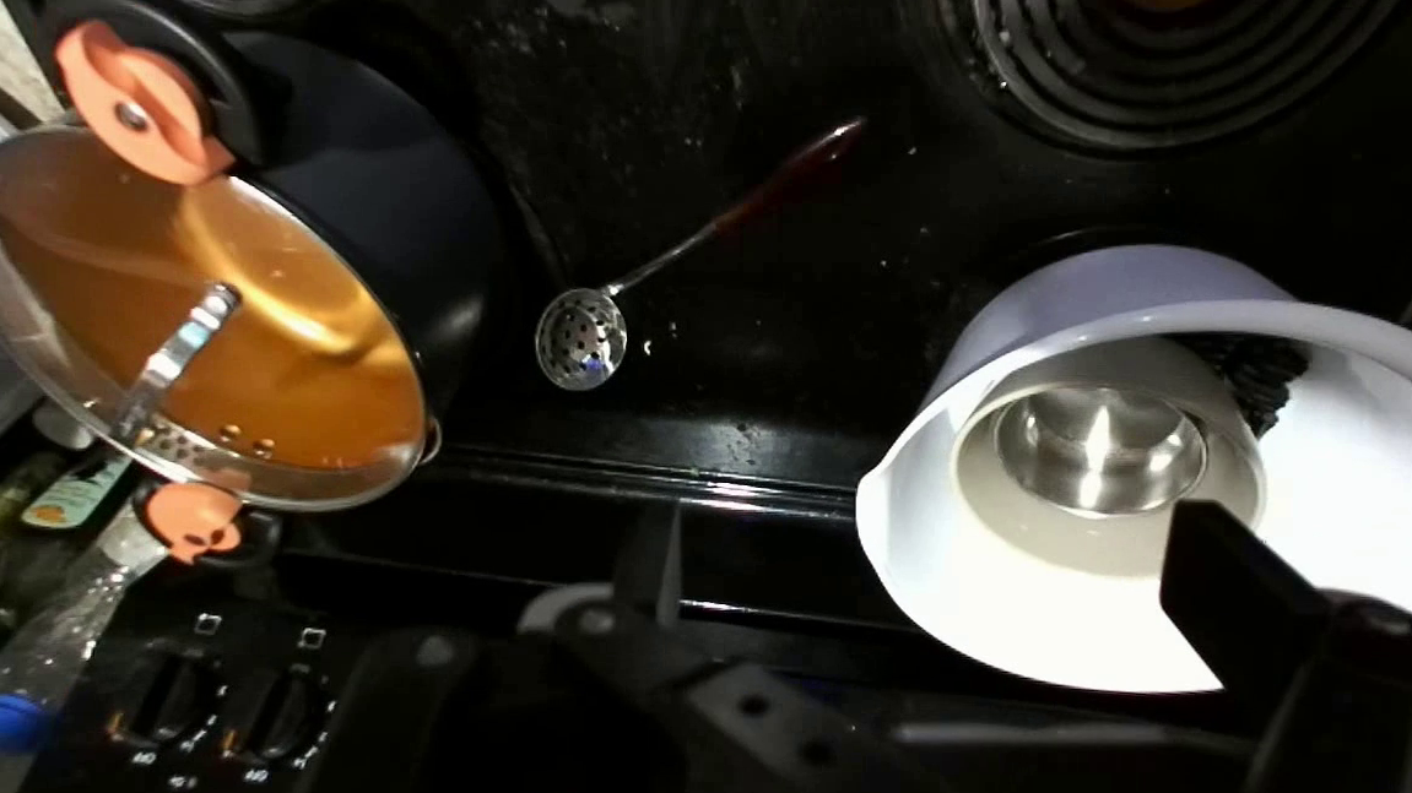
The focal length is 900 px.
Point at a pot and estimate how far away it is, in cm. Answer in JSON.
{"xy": [271, 185], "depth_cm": 37.9}
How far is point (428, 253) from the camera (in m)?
0.45
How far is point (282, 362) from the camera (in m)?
0.58
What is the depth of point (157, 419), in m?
0.52
